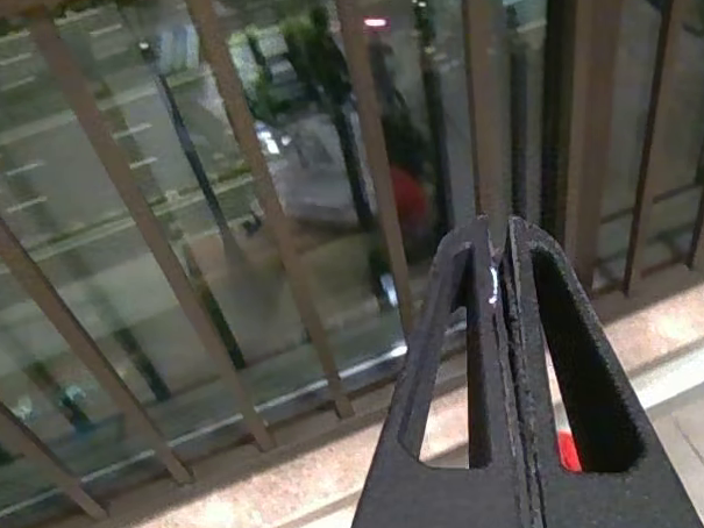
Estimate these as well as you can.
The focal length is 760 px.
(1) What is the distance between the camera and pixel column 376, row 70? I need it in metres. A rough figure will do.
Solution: 0.80 m
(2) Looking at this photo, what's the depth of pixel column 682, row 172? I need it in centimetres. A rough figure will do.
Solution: 109 cm
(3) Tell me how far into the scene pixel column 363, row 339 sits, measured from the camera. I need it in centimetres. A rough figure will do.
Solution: 111 cm
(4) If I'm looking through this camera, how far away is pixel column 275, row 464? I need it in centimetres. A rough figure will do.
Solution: 121 cm
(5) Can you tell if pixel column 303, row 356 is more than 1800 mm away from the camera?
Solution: no
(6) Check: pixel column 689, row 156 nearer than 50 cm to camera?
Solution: no
